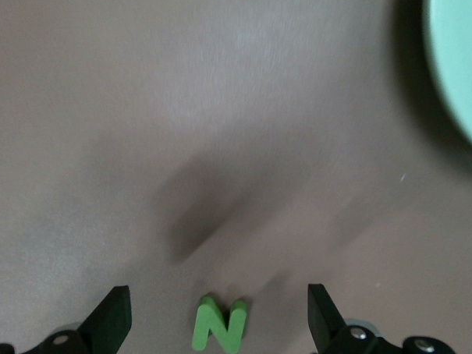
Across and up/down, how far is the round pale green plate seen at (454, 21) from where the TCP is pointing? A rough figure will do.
12 cm right, 14 cm up.
